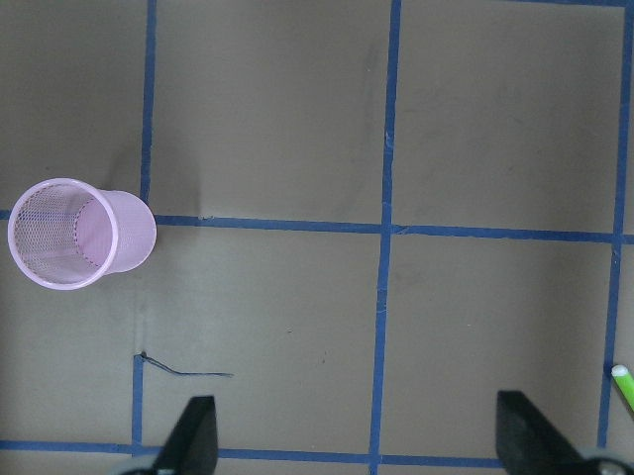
Depth reading at the surface at column 288, row 349? Round it.
48 centimeters
Out of the surface at column 296, row 399 and the surface at column 516, row 429, which is closer in?
the surface at column 516, row 429
What distance is the surface at column 412, row 296 from the camera at? Round it.
47 centimeters
Estimate how far from the lens the surface at column 375, row 72 is. Round it.
47 centimeters
Depth of the surface at column 387, row 443 from the viewer? Round it.
48 centimeters
If I drew a straight line from the surface at column 412, row 296 to the surface at column 387, row 443, how long would it be? Round it.
16 centimeters
Work out how far the surface at column 567, row 267 is from the camera's viewpoint. Round it.
47 centimeters
How much is the distance from the surface at column 296, row 399 to the surface at column 375, row 72? Round it.
34 centimeters
